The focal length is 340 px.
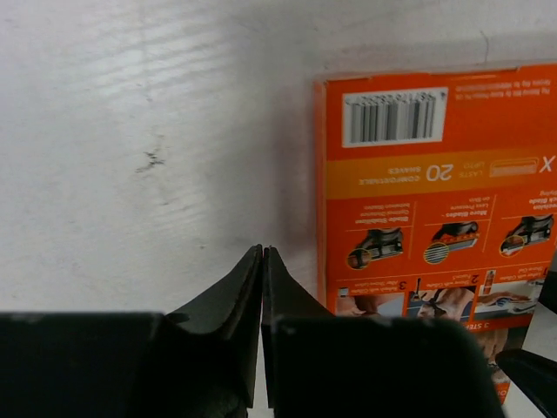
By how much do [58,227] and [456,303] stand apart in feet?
0.60

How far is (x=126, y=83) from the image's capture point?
13.0 cm

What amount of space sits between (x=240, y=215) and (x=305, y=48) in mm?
74

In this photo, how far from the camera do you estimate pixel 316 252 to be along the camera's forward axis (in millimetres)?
165

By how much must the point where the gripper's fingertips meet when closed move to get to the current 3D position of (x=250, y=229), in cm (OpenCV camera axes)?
(-0.7, -0.9, 1.0)

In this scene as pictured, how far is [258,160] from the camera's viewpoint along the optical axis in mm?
146

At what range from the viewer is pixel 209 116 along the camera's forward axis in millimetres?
137

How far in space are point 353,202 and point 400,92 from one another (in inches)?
1.63

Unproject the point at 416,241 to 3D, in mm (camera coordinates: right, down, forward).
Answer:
(56, 11, 137)

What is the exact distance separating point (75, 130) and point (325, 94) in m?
0.10

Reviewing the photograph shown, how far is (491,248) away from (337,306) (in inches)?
2.68

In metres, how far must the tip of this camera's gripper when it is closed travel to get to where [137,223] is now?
0.06

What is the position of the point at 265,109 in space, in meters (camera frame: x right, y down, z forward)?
(-0.004, -0.041, 0.137)

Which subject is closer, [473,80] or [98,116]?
[473,80]

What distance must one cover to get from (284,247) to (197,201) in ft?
0.15

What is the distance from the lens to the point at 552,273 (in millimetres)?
157

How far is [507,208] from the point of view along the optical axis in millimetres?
131

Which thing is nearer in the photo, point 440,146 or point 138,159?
point 440,146

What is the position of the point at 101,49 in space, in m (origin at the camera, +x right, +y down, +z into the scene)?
(-0.064, -0.060, 0.124)

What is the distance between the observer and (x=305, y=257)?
0.17 metres

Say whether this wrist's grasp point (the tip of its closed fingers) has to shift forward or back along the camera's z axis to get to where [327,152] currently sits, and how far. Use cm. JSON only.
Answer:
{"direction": "back", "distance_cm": 2.9}

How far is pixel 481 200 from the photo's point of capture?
12.9cm

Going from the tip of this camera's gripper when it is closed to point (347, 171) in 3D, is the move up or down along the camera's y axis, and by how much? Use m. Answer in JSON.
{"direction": "up", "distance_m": 0.032}

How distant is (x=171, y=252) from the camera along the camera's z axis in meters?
0.16

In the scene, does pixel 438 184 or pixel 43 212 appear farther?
pixel 43 212
